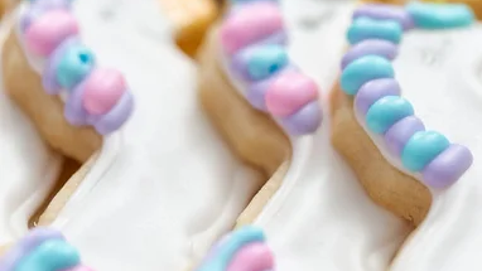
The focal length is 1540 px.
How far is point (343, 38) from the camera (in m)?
0.309
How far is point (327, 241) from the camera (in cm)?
27.6
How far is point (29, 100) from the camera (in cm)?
30.5
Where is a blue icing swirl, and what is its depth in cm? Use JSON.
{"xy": [221, 262], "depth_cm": 25.8}
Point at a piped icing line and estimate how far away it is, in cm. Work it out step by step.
Pixel: (386, 88)
Opposite edges: (379, 5), (432, 188)
Size in pixels = √((432 − 379)² + (188 − 5)²) = 191 px
Physical size ≈ 3.5 cm
Distance from the camera = focal length × physical size / size in pixels = 1540 × 3.5 / 191 = 28.2 cm
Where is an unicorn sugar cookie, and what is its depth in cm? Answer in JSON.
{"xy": [452, 158], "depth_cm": 27.3}
